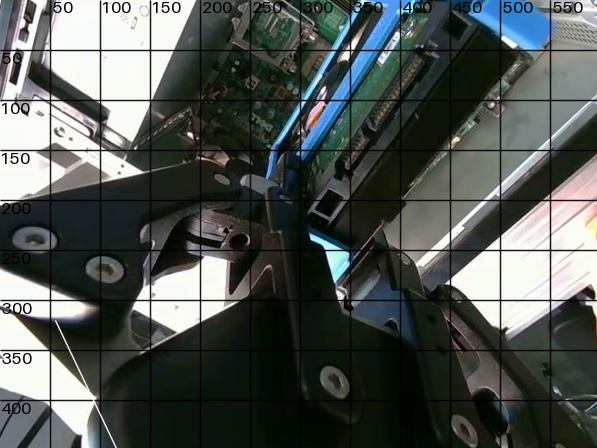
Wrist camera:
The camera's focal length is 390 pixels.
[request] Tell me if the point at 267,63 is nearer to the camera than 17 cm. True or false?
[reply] False
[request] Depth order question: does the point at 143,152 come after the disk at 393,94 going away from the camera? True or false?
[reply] True
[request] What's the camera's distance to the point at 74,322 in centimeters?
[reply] About 6.5 cm
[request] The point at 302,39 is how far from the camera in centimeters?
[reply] About 36.2 cm
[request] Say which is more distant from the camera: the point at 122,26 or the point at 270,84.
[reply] The point at 270,84
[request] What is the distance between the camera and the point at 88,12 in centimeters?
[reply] About 24.3 cm
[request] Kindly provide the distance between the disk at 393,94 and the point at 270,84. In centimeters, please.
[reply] About 29.8 cm
